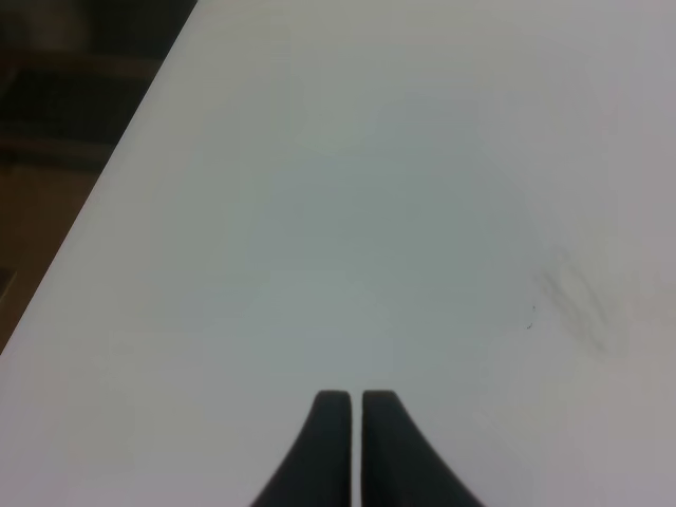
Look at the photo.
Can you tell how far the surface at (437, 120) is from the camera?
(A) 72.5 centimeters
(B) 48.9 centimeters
B
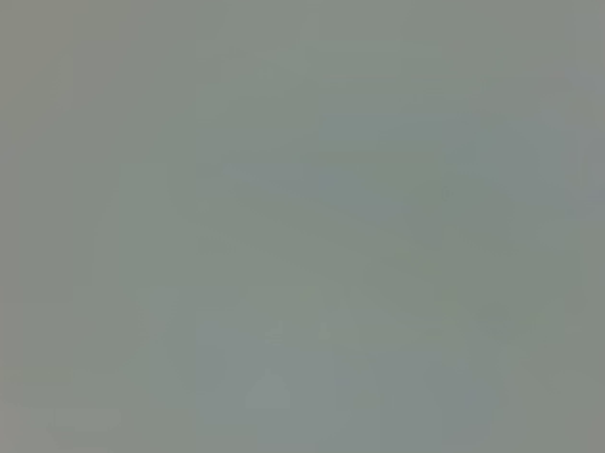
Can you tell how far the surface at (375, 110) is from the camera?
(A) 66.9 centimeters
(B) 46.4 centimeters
B
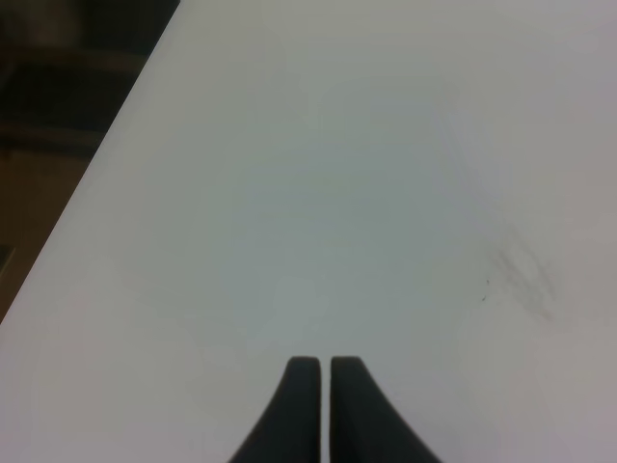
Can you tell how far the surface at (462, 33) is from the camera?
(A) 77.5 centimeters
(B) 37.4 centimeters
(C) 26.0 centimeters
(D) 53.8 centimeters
D
